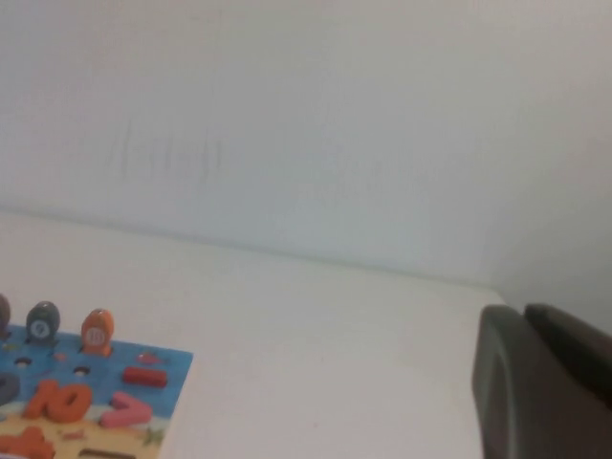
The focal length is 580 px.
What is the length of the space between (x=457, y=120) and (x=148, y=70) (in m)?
0.366

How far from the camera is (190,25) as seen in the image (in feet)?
2.127

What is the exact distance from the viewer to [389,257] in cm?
75.6

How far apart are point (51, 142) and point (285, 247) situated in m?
0.310

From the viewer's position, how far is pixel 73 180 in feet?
2.339

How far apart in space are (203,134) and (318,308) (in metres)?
0.253

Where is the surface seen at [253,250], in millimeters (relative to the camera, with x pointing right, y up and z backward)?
(-58, -18, -750)

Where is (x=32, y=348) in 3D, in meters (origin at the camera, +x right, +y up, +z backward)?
(-0.207, -0.088, -0.454)

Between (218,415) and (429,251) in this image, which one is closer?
(218,415)

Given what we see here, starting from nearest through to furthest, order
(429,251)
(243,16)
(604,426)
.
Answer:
(604,426)
(243,16)
(429,251)

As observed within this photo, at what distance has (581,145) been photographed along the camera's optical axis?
0.710 m

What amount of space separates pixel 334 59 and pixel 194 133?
0.609ft

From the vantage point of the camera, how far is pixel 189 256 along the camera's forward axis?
69.8 centimetres

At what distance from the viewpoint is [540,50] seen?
66.6 centimetres

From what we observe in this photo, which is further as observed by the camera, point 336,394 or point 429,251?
point 429,251

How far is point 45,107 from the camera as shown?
678 millimetres

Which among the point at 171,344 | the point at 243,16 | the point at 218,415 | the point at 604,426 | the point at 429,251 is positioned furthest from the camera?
the point at 429,251

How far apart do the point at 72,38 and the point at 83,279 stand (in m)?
0.273

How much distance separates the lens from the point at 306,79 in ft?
2.206

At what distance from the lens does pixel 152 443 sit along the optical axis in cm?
38.3

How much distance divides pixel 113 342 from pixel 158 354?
0.127ft

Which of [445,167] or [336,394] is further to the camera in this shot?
[445,167]

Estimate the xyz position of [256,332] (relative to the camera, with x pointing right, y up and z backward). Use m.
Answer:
(-0.039, -0.092, -0.549)
